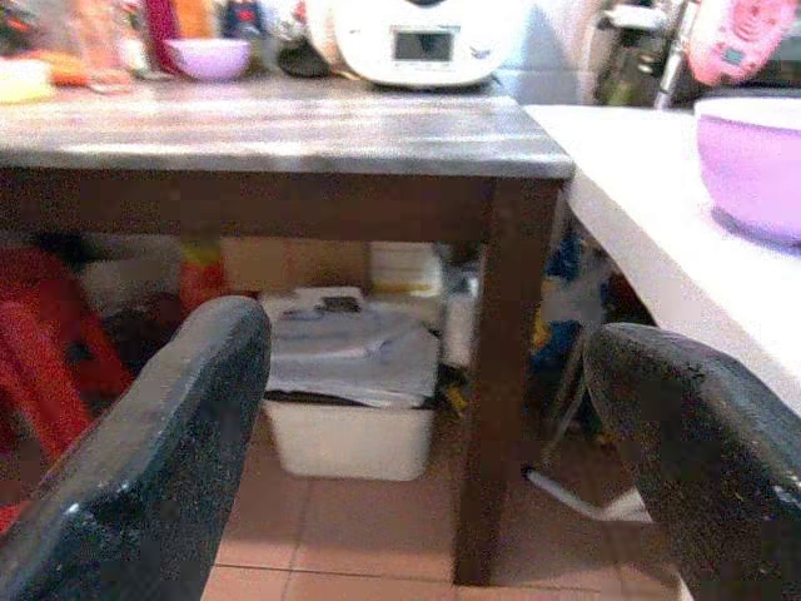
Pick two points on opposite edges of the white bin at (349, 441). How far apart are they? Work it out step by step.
Physical size ≈ 30.4 cm
Endpoints: (271, 437), (430, 446)
Apparent size = sqrt((430 - 271)^2 + (446 - 437)^2) = 159 px
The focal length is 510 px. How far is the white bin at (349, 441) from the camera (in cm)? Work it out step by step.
Distance from the camera = focal length * physical size / apparent size = 510 * 30.4 / 159 = 97.5 cm
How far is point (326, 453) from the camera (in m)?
0.98
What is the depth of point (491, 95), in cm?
76.2
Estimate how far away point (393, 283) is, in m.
1.09
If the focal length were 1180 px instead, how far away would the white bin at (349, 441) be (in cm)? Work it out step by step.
Distance from the camera = focal length * physical size / apparent size = 1180 * 30.4 / 159 = 225.6 cm
